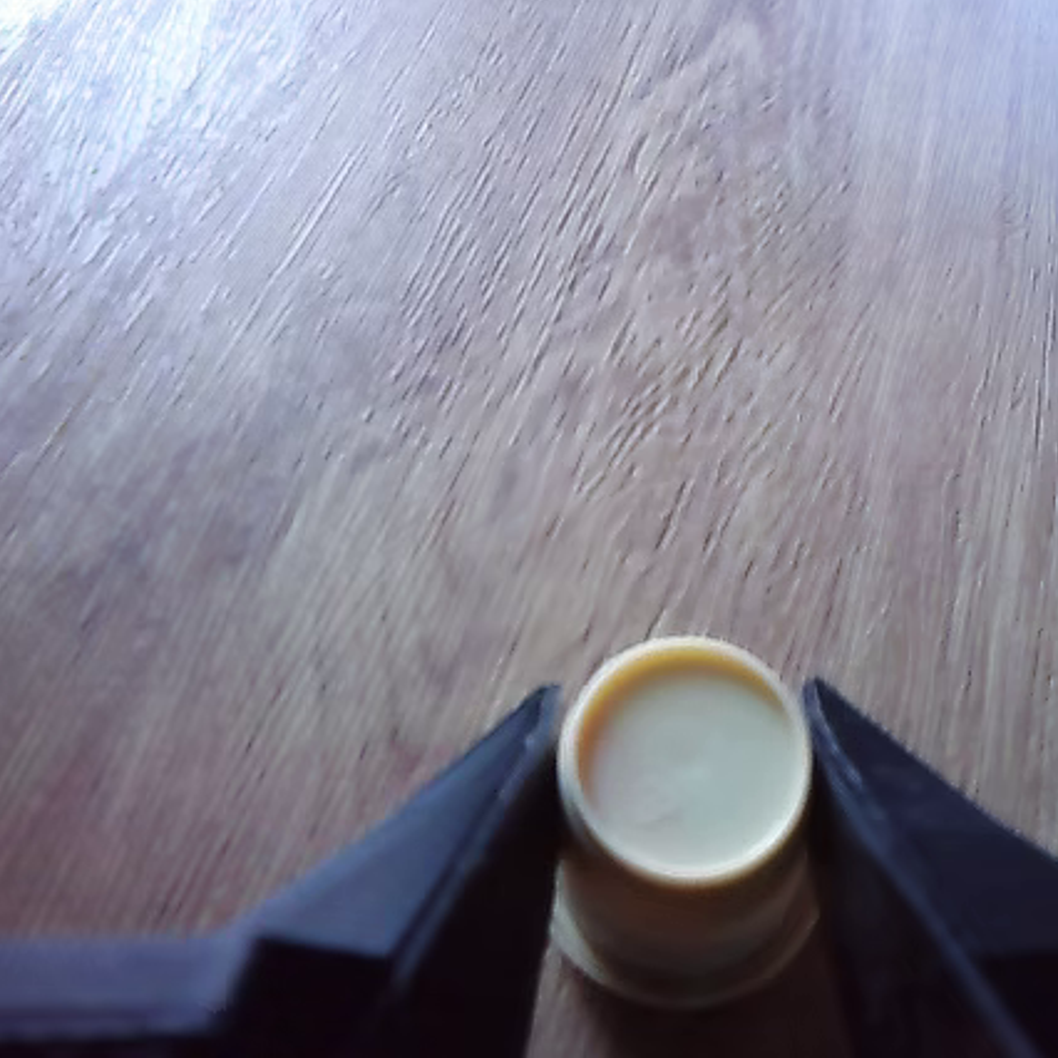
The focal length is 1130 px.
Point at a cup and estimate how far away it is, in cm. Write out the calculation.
Pixel: (686, 907)
Edges: (567, 822), (800, 822)
Apparent size = 800 − 567 = 233 px
Physical size ≈ 2.2 cm
Depth = focal length × physical size / apparent size = 1130 × 2.2 / 233 = 10.7 cm
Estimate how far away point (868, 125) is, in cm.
22.3
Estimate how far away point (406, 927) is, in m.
0.081
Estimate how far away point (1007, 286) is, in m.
0.200
